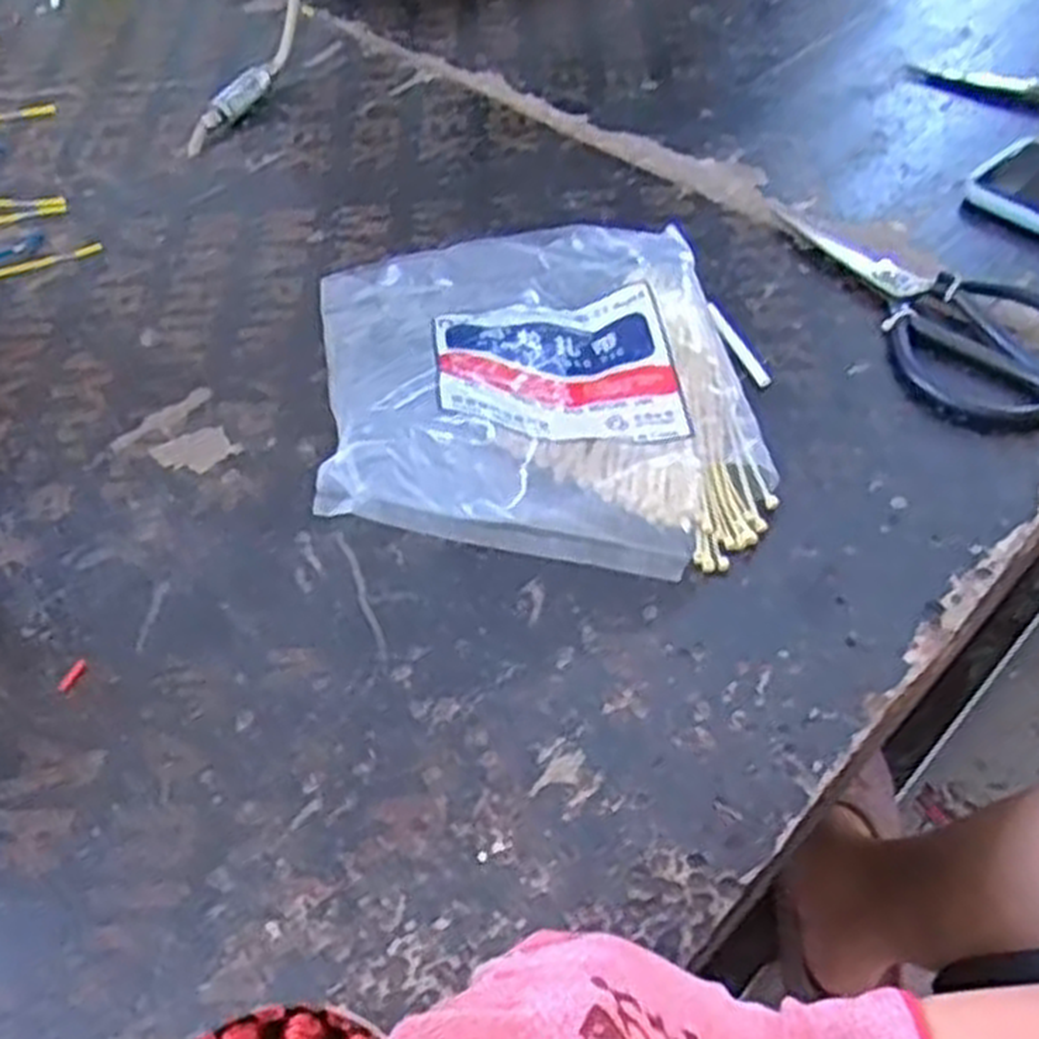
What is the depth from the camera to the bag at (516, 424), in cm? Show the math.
Opposite edges: (314, 482), (778, 482)
Real size across the line of sight ≈ 22.4 cm
Size in the image = 778 − 314 = 464 px
Focal length ≈ 1050 px
Distance from the camera = focal length × real size / size in the image = 1050 × 22.4 / 464 = 50.7 cm
